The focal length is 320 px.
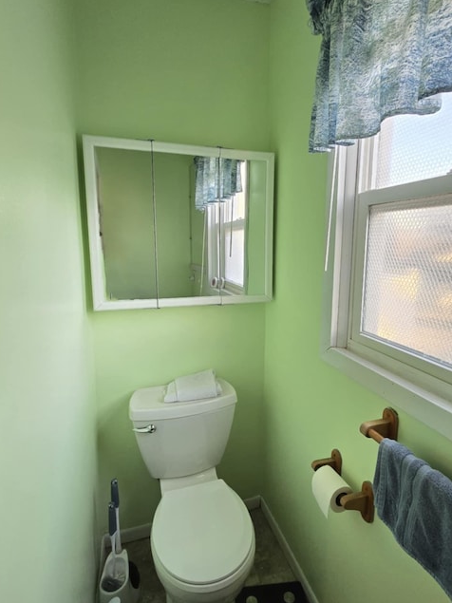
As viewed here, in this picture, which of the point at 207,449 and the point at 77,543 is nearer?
the point at 77,543

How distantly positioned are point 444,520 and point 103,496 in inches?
60.2

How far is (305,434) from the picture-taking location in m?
1.36

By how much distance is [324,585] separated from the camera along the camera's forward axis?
128cm

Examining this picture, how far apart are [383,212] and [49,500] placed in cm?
116

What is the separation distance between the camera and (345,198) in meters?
1.06

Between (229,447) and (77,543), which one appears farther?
(229,447)

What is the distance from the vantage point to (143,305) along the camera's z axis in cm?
147

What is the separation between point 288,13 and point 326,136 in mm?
809

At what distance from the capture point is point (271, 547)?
165 cm

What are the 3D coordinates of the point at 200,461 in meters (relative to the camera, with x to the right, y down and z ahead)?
(-0.11, 0.74, 1.53)

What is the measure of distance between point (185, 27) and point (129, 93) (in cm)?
39

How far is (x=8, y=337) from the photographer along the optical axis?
563 millimetres

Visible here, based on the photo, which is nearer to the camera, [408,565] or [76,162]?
[408,565]

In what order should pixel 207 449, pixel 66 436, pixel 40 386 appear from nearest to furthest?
pixel 40 386
pixel 66 436
pixel 207 449

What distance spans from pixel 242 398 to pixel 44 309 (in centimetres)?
122

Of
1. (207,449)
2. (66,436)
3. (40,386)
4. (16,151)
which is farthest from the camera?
(207,449)

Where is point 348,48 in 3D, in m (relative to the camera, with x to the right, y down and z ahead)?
(0.33, -0.68, 0.84)

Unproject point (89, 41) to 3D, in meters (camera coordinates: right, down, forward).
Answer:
(-0.55, -1.05, 1.31)

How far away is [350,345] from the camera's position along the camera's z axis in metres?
1.11

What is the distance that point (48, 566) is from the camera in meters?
0.75

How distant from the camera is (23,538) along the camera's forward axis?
60cm

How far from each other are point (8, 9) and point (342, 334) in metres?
1.15
